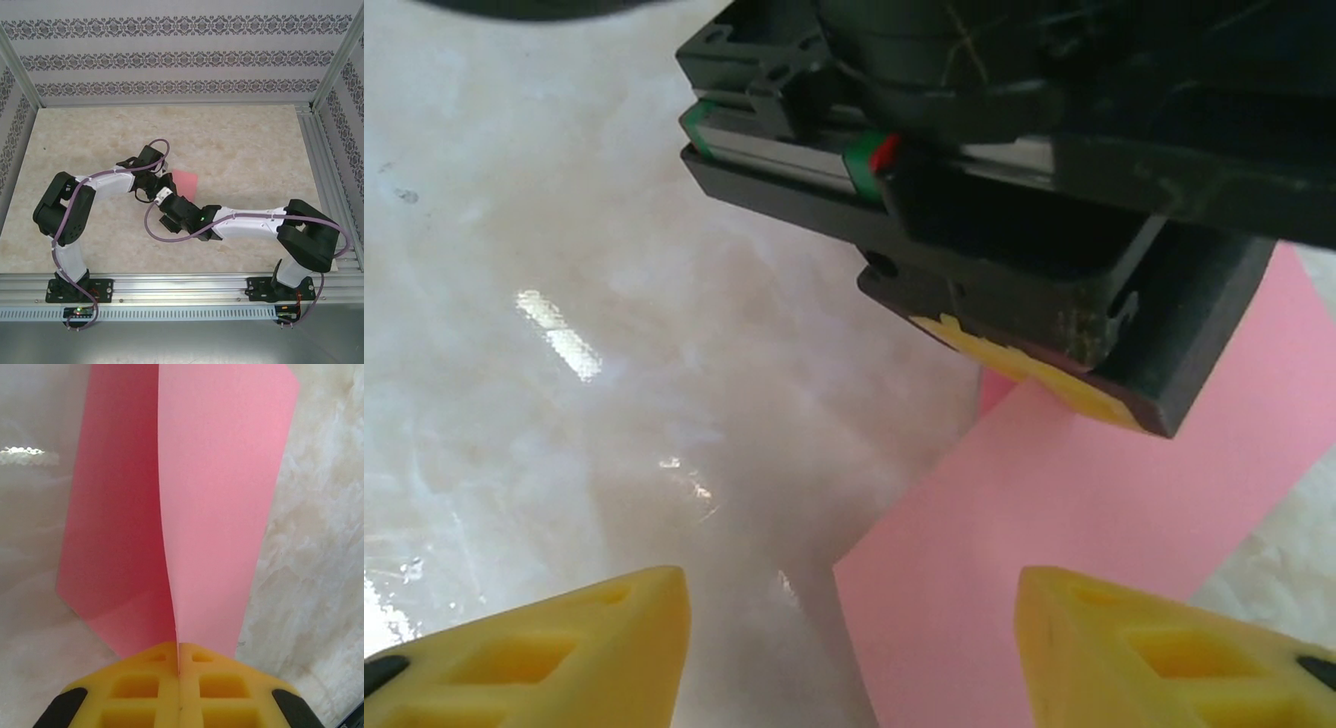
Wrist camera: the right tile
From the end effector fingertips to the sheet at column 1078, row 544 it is 9.6 cm.
